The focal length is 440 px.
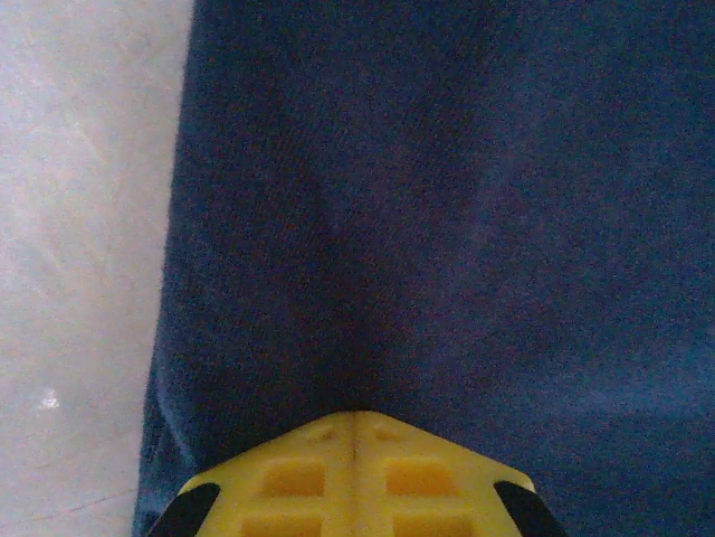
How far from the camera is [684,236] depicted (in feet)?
0.30

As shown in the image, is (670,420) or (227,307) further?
(670,420)

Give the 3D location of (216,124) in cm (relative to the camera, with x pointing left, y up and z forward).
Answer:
(2.1, 2.3, 6.8)

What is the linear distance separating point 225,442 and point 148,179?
51mm

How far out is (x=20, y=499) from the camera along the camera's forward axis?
0.246 feet

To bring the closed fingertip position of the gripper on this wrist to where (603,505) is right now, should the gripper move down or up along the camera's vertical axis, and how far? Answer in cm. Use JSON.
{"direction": "down", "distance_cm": 3.0}

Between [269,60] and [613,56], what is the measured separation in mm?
60

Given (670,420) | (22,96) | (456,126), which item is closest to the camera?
(22,96)

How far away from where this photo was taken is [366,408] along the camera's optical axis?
0.306 ft

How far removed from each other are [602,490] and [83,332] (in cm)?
13.1

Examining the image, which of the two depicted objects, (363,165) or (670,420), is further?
(670,420)

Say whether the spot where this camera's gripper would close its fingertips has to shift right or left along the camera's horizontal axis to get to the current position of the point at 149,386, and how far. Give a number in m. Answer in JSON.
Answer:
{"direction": "left", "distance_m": 0.037}

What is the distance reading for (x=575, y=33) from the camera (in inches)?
2.93

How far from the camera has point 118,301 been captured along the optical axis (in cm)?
7.0

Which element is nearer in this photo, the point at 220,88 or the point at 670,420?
the point at 220,88

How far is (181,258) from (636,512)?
139mm

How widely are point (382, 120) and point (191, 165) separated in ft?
0.10

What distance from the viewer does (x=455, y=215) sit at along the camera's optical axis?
0.08 meters

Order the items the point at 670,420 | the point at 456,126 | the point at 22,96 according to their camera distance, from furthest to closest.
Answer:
the point at 670,420
the point at 456,126
the point at 22,96

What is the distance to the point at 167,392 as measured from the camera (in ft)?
0.26

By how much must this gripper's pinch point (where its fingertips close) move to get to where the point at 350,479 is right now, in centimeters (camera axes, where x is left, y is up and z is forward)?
(0.1, 0.4, -2.9)

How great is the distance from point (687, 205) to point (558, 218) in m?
0.03

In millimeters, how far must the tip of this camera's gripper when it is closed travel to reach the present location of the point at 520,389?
38

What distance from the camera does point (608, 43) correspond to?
76 millimetres

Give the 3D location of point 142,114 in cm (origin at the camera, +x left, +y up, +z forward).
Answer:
(3.0, 2.2, 6.2)

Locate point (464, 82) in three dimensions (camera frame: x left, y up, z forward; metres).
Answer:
(-0.019, 0.032, 0.074)

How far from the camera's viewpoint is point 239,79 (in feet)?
0.22
